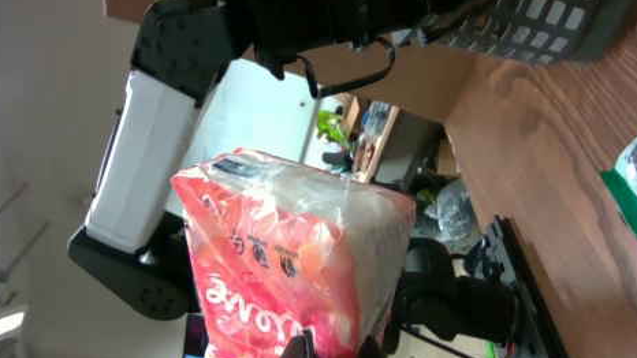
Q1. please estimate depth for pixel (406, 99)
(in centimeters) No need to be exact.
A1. 91 cm.

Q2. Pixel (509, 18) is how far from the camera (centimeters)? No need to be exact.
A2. 45 cm.

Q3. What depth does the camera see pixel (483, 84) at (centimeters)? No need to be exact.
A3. 79 cm.

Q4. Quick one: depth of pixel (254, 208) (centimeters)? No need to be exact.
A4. 9 cm.

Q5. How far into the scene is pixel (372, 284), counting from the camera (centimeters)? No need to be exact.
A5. 8 cm.

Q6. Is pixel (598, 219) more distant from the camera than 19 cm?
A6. Yes.

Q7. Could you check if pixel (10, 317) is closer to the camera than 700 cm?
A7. Yes.

